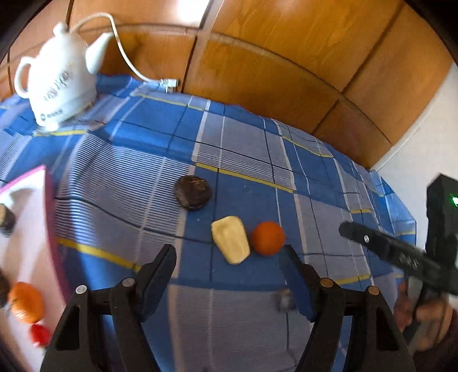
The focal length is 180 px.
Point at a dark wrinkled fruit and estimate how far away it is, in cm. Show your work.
Location: (192, 192)
Edge pixels: (183, 175), (201, 207)
Apparent size = sqrt((201 - 183)^2 + (207 - 175)^2) = 37 px
Physical size ≈ 4.2 cm
Depth = focal length * physical size / apparent size = 180 * 4.2 / 37 = 20.4 cm
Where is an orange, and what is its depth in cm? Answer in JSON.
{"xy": [268, 237], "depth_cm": 18.3}
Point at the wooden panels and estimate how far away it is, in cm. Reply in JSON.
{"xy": [286, 71], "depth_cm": 31.4}
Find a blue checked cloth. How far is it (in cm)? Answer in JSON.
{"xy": [160, 137], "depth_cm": 24.1}
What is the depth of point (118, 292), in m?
0.060
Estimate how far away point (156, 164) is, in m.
0.215
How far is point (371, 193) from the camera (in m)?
0.438
